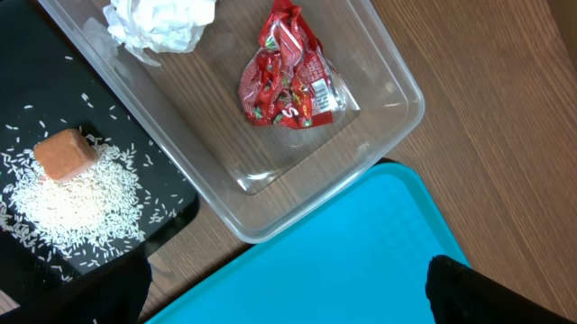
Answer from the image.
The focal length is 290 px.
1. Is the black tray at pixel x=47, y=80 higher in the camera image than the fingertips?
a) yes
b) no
a
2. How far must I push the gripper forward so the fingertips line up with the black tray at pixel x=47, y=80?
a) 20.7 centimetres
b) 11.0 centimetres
a
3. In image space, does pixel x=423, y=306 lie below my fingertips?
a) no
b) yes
b
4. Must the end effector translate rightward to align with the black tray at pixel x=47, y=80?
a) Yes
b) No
b
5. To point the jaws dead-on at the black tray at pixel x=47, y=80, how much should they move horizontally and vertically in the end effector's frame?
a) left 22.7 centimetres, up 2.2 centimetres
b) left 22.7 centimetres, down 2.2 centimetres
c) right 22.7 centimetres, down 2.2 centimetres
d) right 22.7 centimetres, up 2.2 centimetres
a
